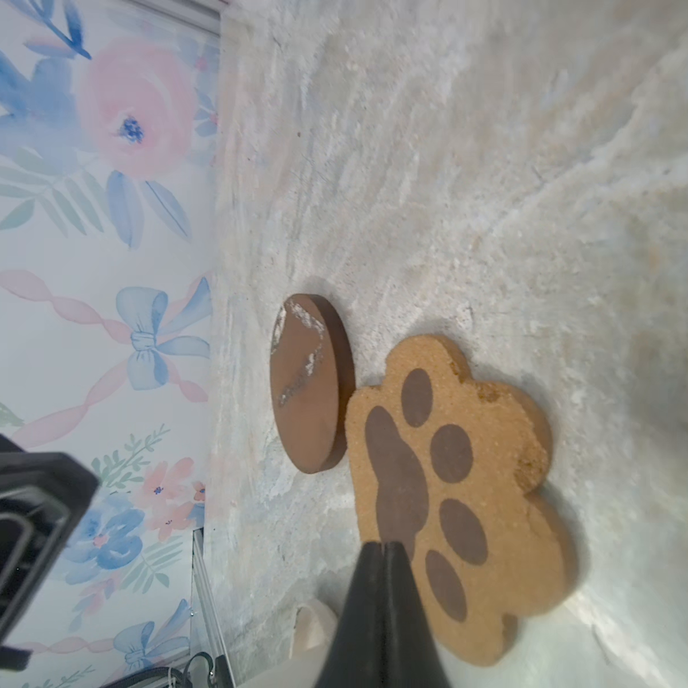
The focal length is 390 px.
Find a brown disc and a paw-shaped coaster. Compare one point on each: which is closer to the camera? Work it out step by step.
Brown disc: pixel (309, 345), depth ≈ 23.7 cm
Paw-shaped coaster: pixel (447, 438), depth ≈ 14.9 cm
Compare the depths: 14.9 < 23.7
Answer: paw-shaped coaster
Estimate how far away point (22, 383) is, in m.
0.48
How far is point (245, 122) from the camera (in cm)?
36.3
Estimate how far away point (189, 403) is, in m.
0.61
